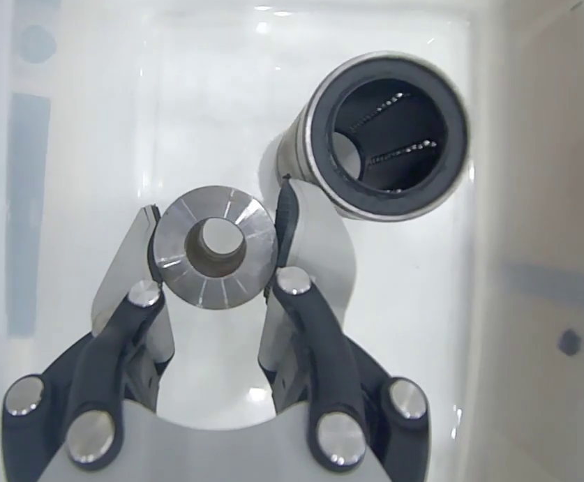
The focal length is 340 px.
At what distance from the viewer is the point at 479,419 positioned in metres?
0.185

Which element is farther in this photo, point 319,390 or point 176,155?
point 176,155

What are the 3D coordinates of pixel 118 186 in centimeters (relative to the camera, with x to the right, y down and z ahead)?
(-8.7, -2.7, 15.4)

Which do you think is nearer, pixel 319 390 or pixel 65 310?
pixel 319 390

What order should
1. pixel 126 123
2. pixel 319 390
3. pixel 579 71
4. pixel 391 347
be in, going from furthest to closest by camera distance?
pixel 391 347 → pixel 126 123 → pixel 579 71 → pixel 319 390

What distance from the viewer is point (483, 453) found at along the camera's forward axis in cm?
18.1

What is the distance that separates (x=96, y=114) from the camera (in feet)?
0.484

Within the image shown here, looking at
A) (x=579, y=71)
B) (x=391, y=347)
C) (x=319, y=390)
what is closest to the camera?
(x=319, y=390)

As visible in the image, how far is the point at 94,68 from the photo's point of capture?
144 mm

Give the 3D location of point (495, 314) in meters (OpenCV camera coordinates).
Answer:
(0.095, 0.035, 0.174)

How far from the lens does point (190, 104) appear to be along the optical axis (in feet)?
0.514

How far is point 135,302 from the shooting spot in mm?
82

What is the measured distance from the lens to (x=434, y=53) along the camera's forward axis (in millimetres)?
171

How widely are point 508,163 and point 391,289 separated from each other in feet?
0.260

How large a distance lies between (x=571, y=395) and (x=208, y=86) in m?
0.198

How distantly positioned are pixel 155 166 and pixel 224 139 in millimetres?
37

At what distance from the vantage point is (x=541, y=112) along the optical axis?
5.63 inches

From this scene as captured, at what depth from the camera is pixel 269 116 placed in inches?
6.44

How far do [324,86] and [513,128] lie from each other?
106mm

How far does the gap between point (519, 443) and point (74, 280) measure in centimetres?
21.8

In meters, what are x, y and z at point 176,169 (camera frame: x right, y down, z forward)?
(-0.059, -0.036, 0.159)

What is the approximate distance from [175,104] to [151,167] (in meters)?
0.034
